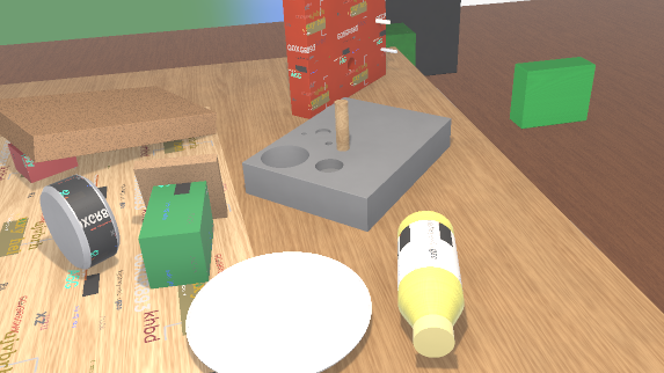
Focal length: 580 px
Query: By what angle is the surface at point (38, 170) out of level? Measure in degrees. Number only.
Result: 90
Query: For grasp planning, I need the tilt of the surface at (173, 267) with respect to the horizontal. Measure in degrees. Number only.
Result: 90
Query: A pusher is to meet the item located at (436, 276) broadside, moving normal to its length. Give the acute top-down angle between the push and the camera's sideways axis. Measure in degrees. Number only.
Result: 7
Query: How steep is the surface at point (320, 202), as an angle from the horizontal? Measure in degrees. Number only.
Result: 90
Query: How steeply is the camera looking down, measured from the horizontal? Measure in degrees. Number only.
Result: 31
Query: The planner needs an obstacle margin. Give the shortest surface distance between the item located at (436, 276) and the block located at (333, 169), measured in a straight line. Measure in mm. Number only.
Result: 50
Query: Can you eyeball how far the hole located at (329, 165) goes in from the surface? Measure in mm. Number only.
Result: 12
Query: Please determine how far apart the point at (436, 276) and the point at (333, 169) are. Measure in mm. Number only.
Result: 235
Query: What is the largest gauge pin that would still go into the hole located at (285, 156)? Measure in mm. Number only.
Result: 55
